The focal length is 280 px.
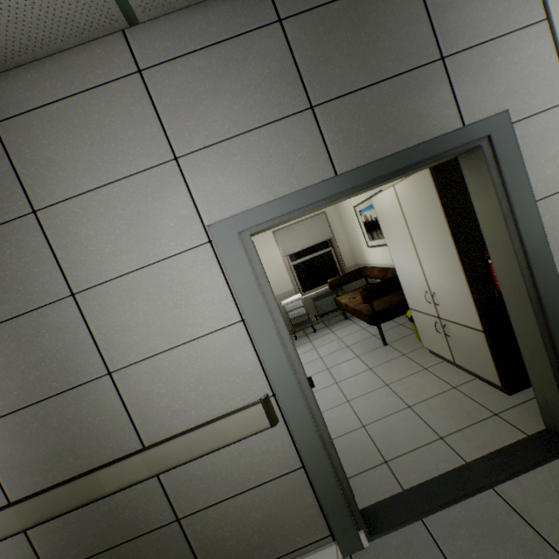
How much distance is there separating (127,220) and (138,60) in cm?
86

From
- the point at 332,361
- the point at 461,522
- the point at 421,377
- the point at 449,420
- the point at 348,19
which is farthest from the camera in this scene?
the point at 332,361

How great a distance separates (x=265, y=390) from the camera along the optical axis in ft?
5.47

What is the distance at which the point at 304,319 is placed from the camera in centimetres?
676

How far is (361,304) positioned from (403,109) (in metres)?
3.71

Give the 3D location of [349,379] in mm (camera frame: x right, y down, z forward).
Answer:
(940, 1337, 3736)

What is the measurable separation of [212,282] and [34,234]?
3.25 feet

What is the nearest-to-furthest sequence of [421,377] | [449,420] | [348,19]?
[348,19] < [449,420] < [421,377]

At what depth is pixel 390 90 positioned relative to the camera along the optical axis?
160 cm

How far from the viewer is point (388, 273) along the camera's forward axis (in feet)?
15.9

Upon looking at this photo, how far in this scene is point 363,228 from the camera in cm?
554

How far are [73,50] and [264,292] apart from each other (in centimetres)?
164

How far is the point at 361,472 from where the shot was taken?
89.7 inches

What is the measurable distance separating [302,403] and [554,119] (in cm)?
227

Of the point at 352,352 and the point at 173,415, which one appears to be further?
the point at 352,352

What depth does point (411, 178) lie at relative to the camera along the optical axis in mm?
2523

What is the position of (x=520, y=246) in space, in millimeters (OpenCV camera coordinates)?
(1472, -200, 1710)

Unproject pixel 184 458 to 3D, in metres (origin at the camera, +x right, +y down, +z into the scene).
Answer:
(-0.55, 1.03, 1.61)

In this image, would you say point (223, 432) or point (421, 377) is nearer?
point (223, 432)

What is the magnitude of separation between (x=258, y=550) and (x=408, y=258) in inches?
112

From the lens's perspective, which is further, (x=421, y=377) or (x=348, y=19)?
(x=421, y=377)

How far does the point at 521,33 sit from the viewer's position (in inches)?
64.2

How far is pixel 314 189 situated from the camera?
5.19 ft
